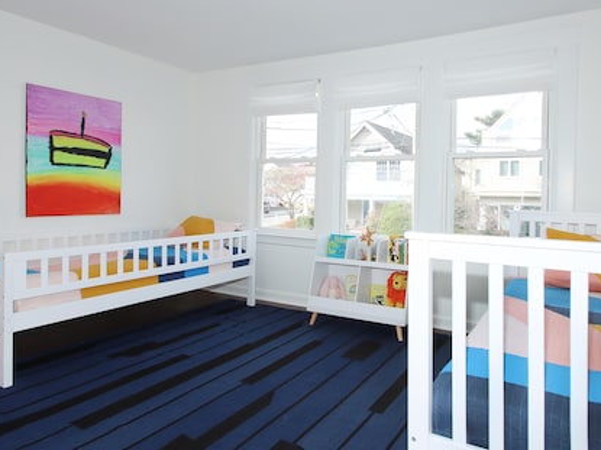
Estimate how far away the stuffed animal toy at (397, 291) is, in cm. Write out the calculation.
Edges: (397, 271), (395, 307)
Actual size ≈ 26.7 cm
Size in pixels = √((397 − 395)² + (307 − 271)²) = 36 px
Focal length ≈ 430 px
Depth = focal length × actual size ÷ size in pixels = 430 × 26.7 ÷ 36 = 318.9 cm
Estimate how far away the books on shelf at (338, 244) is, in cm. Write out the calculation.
Edges: (327, 238), (354, 238)
Actual size ≈ 22.3 cm
Size in pixels = 354 − 327 = 27 px
Depth = focal length × actual size ÷ size in pixels = 430 × 22.3 ÷ 27 = 355.1 cm
